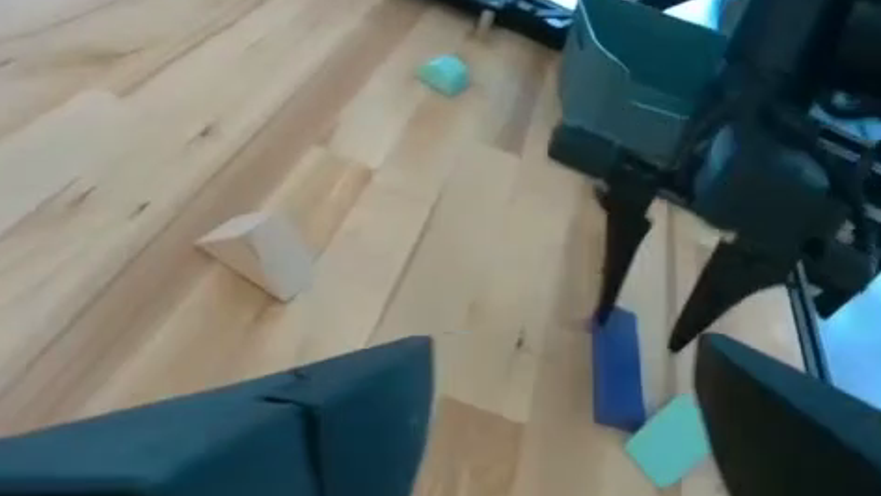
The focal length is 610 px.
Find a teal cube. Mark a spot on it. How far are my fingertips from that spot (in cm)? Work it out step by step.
Where the fingertips would meet: at (564, 363), depth ≈ 11.0 cm
Teal cube: at (671, 444), depth ≈ 31.1 cm
Ahead = object depth - fingertip depth = 31.1 - 11.0 = 20.1 cm
Right of the fingertips ≈ 7.4 cm
Down from the fingertips ≈ 7.7 cm
Total distance = √(ahead² + right² + down²) = √(20.1² + 7.4² + 7.7²) = 22.8 cm
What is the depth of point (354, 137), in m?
0.420
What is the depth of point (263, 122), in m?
0.399
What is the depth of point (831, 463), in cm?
6.8
